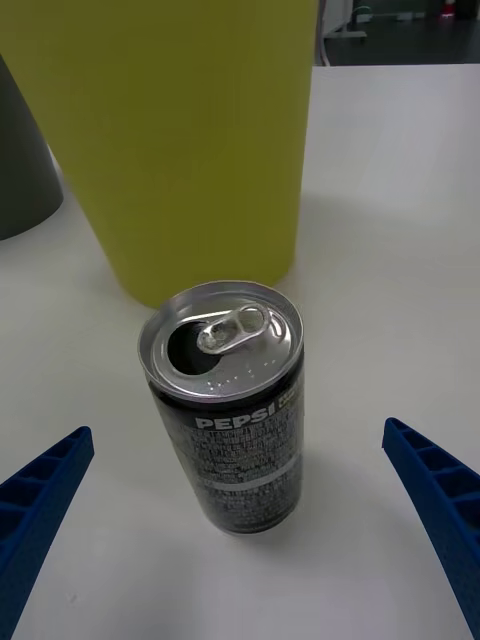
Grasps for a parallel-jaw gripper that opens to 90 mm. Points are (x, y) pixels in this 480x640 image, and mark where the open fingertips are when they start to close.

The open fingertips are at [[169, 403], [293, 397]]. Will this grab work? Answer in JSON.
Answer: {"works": false, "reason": "too_narrow"}

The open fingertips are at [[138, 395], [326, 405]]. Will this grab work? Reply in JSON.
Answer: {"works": true}

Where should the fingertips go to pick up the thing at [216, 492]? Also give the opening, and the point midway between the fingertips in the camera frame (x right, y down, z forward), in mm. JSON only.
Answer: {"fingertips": [[128, 407], [331, 372]], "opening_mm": 74, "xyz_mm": [-2, 24, 142]}

